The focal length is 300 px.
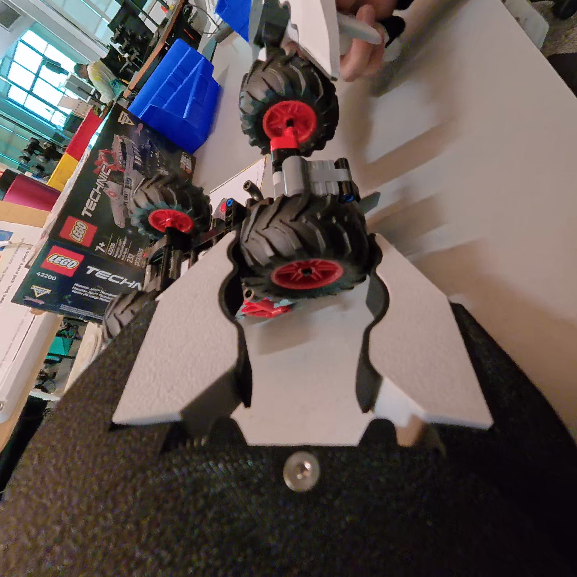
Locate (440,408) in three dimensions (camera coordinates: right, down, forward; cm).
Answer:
(3.3, 2.5, 6.4)

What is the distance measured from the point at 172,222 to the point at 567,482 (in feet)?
0.728

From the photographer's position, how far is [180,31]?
118.59 inches

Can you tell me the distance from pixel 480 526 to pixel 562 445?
27 millimetres

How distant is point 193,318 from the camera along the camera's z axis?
0.290ft

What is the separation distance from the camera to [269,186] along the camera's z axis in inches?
12.96

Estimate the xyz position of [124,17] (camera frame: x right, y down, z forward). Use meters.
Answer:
(-1.723, -2.873, 3.036)

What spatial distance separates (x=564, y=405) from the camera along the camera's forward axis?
115mm

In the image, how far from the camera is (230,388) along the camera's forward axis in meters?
0.073

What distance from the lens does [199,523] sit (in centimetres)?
4.8

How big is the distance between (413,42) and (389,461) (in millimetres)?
326

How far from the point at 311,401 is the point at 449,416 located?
5.68 inches

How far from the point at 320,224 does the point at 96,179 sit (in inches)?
15.91

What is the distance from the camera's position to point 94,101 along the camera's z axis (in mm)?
4199

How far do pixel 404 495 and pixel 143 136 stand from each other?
0.560 meters

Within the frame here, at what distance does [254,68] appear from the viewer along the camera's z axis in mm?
148

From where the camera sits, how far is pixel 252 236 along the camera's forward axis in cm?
11.2

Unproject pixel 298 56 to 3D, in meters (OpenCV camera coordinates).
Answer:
(0.005, -0.119, 0.143)
